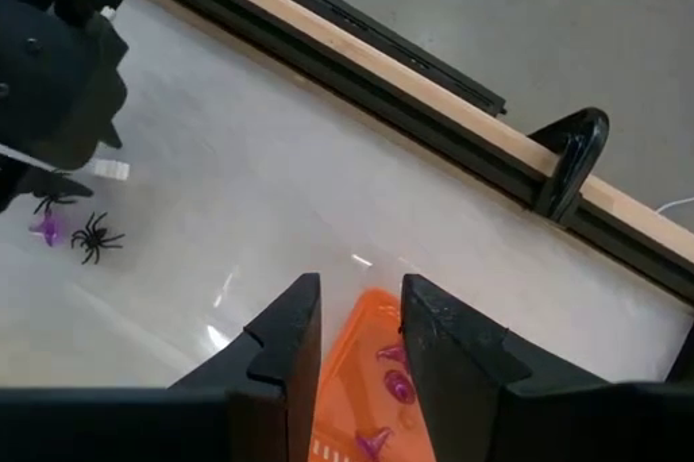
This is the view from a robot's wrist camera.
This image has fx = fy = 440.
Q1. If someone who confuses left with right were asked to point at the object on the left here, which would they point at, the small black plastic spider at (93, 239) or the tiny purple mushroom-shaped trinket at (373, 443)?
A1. the tiny purple mushroom-shaped trinket

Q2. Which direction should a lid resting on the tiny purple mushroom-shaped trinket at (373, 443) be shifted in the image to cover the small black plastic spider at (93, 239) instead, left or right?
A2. left

